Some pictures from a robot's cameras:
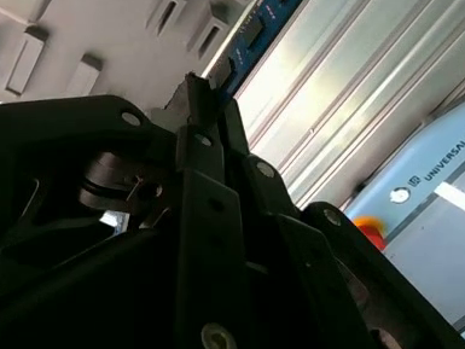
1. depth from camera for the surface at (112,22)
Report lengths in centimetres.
~34.8cm.
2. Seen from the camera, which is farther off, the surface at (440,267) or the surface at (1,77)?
The surface at (440,267).
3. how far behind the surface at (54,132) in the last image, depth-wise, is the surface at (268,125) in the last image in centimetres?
~32.7cm.
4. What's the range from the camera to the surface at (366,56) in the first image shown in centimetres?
~39.2cm.
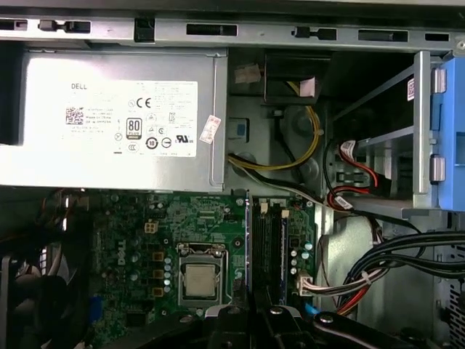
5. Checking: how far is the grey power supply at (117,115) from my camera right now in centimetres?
~16.1cm.
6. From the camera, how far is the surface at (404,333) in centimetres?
~28.9cm.
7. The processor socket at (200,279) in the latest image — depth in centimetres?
~29.5cm.
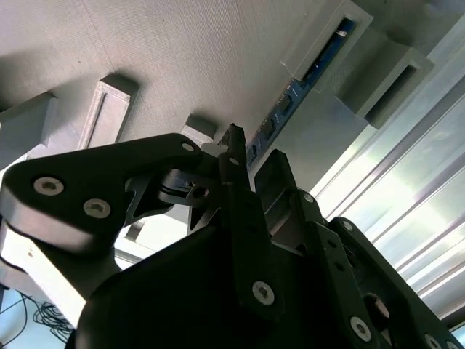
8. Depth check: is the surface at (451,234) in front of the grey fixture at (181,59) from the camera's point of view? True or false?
False.
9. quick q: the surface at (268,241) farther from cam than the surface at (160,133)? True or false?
False.
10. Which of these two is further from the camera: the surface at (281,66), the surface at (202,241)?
The surface at (281,66).
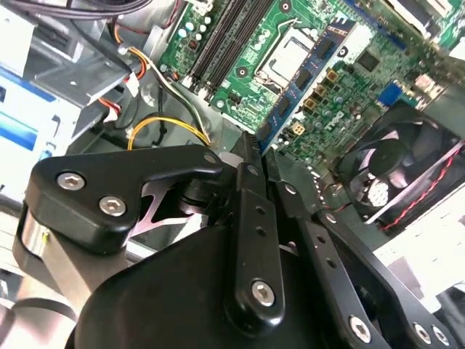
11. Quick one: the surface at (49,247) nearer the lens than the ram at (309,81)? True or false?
True.
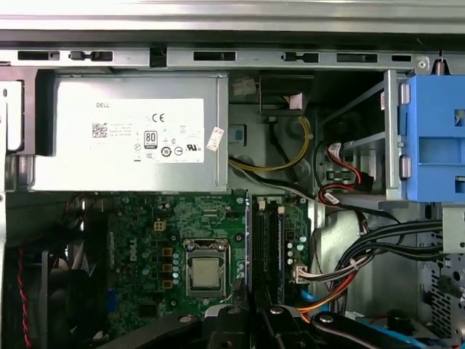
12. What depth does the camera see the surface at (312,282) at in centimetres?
~29.8cm.
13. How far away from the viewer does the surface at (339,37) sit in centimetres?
~17.8cm.
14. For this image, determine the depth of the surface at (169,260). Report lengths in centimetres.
~33.0cm.
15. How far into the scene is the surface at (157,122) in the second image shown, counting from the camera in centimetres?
~16.1cm.
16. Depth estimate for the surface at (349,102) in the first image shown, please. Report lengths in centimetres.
~41.6cm.
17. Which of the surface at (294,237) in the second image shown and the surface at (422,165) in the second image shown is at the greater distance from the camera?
The surface at (294,237) in the second image shown.
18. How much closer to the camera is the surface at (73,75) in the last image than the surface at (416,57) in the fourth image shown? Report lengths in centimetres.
10.6cm.
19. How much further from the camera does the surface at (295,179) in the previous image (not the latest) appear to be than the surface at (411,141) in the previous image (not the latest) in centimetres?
~10.0cm.
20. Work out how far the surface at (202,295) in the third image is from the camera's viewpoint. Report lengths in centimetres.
~6.6cm.
